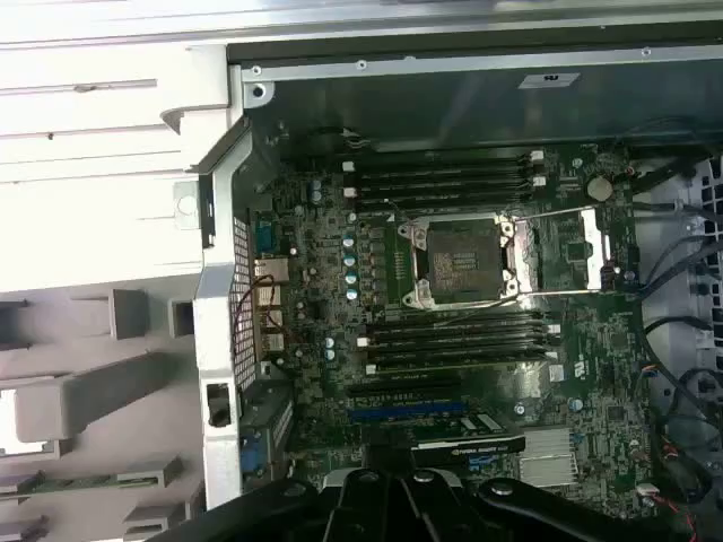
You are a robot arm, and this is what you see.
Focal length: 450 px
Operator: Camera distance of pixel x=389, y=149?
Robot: around 36 centimetres
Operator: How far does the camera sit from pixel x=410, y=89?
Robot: around 24 centimetres
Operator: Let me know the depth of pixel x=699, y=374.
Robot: around 38 centimetres
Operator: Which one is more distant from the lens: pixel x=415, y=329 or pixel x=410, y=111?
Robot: pixel x=415, y=329
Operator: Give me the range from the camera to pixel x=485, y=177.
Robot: around 36 centimetres
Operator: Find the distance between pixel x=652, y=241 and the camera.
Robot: around 38 centimetres
